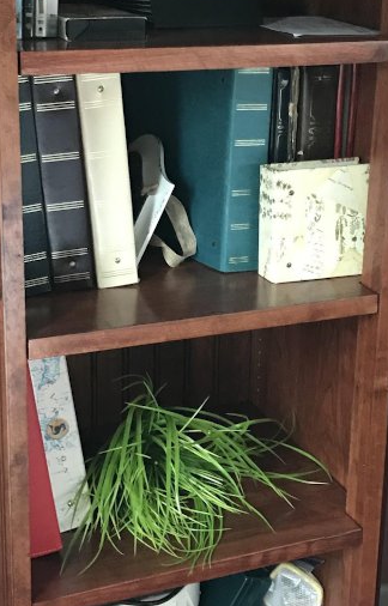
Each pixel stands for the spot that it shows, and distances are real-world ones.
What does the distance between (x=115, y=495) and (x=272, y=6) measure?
72 cm

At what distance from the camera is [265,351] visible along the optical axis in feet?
5.96

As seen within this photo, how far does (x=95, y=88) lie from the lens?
1.39 metres

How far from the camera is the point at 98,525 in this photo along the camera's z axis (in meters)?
1.57

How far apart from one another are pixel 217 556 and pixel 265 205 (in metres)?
0.45

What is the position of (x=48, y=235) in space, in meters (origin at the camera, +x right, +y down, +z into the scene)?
(-0.17, -0.08, 1.40)

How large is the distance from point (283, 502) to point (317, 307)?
327mm

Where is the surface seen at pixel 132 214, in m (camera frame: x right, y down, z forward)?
(-0.08, -0.11, 1.46)

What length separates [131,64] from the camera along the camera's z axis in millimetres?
1249

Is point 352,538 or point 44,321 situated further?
point 352,538

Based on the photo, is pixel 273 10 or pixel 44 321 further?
pixel 273 10

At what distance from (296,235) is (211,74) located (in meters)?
0.23

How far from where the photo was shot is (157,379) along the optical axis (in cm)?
184

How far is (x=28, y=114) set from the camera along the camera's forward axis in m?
1.35

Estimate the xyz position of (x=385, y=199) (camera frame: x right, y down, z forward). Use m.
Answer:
(0.24, -0.13, 1.46)

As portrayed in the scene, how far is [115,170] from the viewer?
1.42m

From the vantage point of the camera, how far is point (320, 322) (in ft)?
5.41

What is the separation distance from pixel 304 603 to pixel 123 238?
65cm

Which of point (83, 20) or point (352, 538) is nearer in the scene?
point (83, 20)

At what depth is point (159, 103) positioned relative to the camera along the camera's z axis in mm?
1634

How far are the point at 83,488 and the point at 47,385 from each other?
0.50 ft
